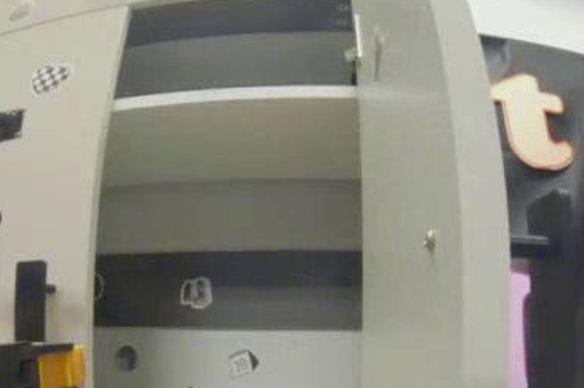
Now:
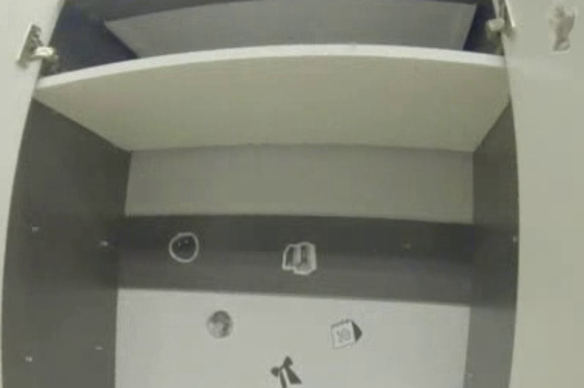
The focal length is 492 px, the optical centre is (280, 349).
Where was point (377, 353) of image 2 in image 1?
[273, 381]
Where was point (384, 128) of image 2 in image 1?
[267, 163]
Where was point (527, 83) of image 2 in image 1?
[370, 114]
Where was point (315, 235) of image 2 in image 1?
[211, 269]
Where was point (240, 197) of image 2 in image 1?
[141, 235]
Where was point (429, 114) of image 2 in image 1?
[305, 147]
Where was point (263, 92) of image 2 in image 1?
[144, 138]
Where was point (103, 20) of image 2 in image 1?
hidden
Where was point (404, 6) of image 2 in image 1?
[286, 41]
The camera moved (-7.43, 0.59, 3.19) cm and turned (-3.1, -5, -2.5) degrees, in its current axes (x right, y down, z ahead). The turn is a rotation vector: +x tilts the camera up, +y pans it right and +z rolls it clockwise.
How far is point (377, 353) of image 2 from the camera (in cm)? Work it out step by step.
Match in image 1: (273, 381)
Lens distortion: small
Corrected for the turn = (273, 381) rotated by (3.1, 5, 2.5) degrees = (315, 355)
Shift in x = 315 - 377 = -62 px
Pixels from centre = 315 - 280 = 35 px
Depth = (focal length * move right - pixels from centre * move ahead) / shift = (492 * (-7.43) - 35 * 3.19) / (-62) = (-3655.56 - 111.65) / (-62) = -3767.21 / (-62) = 60.8 cm
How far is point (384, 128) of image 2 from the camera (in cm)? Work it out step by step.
Match in image 1: (267, 163)
Lens distortion: too large to triangulate
Depth: about 49.7 cm
